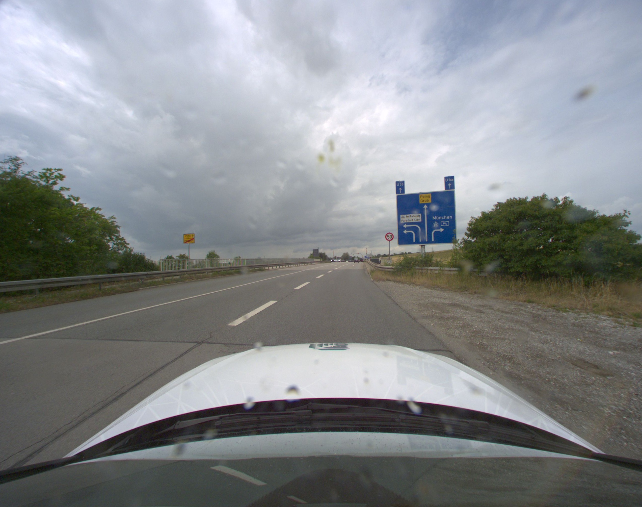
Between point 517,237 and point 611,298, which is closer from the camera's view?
point 611,298

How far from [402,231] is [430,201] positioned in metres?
2.59

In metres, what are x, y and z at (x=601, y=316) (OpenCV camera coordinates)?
(5.58, 1.30, 4.85)

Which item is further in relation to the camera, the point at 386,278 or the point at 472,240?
the point at 386,278

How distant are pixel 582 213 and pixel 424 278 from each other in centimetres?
612

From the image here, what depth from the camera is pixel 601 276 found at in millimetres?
6245

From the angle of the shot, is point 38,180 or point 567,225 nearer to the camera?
point 567,225

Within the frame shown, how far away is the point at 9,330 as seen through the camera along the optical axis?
502cm

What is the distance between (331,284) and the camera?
1260cm

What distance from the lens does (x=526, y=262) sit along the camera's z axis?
7.38 metres

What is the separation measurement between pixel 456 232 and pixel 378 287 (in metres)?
7.67

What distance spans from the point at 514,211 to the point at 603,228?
1.98 m

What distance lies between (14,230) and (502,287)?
19026 millimetres

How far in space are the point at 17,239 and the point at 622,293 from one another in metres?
21.5

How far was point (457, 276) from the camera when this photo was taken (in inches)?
413

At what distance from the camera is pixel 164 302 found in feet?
26.8

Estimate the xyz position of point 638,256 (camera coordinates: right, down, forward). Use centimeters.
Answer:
(763, 11, 585)

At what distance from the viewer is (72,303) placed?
8.18 metres

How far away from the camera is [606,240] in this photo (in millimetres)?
6252

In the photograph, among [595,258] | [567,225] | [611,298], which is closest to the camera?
[611,298]

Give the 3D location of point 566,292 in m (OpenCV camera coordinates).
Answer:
(6.47, 1.06, 6.46)

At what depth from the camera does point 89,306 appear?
7.53m

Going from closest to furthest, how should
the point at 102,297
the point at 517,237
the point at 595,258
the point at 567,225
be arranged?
1. the point at 595,258
2. the point at 567,225
3. the point at 517,237
4. the point at 102,297
